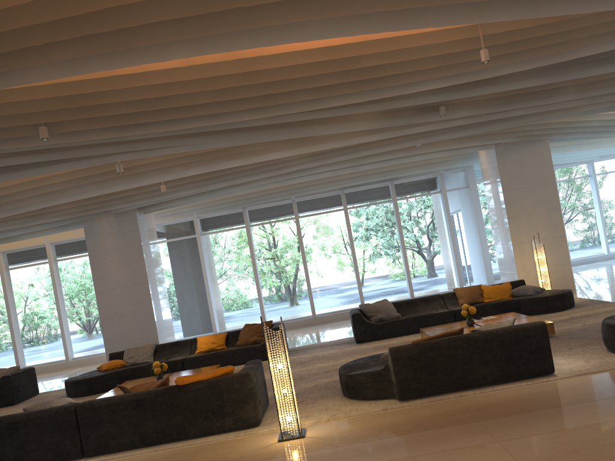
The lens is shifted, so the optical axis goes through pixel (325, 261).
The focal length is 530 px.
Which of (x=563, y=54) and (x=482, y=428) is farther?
(x=563, y=54)

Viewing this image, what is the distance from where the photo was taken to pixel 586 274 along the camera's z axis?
1500 centimetres

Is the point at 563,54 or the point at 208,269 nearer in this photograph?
the point at 563,54

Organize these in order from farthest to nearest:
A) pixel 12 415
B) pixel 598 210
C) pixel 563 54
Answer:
pixel 598 210 → pixel 563 54 → pixel 12 415

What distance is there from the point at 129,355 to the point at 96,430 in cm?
490

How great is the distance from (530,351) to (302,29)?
12.6 ft

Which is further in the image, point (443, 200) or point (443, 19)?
point (443, 200)

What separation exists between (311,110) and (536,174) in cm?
746

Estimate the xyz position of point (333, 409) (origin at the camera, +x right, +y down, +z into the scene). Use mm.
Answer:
(83, 1603, 5749)

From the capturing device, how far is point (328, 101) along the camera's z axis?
665cm

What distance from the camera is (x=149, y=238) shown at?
1280cm

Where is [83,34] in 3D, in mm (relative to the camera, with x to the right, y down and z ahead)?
(-1892, -1767, 4150)

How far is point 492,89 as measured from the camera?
24.1 feet

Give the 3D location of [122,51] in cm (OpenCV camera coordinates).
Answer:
(-171, -176, 448)

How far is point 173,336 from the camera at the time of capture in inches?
525

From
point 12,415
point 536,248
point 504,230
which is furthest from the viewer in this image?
point 504,230

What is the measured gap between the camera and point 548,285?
1107 centimetres

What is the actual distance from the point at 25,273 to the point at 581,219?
17.9m

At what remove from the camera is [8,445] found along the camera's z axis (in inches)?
219

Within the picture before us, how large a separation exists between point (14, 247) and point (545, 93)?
1375cm

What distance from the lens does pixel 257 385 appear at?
5829 mm

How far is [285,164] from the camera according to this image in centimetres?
1029

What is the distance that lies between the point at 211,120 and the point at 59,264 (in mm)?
10465
